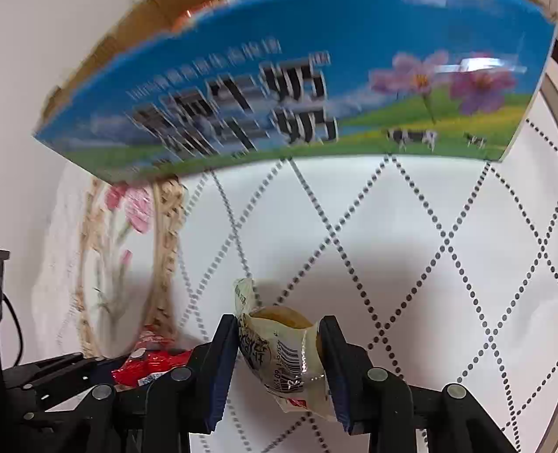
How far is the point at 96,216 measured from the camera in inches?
11.97

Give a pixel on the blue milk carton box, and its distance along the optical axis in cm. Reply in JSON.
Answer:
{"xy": [280, 86], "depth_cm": 12.2}

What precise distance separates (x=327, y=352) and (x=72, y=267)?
388mm

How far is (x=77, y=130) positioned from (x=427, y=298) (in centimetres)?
25.5

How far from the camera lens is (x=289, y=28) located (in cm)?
8.8

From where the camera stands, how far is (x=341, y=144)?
0.162 m

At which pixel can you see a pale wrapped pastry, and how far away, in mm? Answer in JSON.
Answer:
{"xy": [280, 350], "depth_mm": 97}

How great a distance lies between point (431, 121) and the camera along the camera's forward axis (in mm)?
123

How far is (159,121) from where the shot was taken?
153mm

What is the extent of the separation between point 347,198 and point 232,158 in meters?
0.087

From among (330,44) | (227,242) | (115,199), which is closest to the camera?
(330,44)

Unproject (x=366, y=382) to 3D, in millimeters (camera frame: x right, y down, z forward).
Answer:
(25, 44, 66)

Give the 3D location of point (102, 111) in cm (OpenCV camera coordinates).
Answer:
(-11.1, -7.7, 13.8)

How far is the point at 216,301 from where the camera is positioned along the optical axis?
17.4 cm

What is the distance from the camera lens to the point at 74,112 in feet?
0.437

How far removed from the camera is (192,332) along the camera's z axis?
6.97 inches

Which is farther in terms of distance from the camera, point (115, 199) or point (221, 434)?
point (115, 199)

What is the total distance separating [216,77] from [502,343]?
205 millimetres
